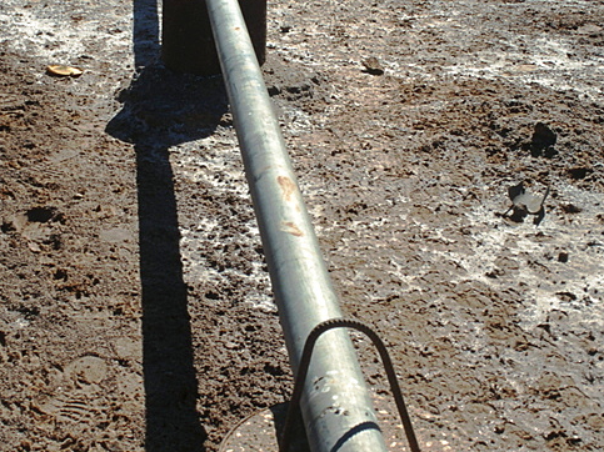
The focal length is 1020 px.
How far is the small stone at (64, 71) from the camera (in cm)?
432.8
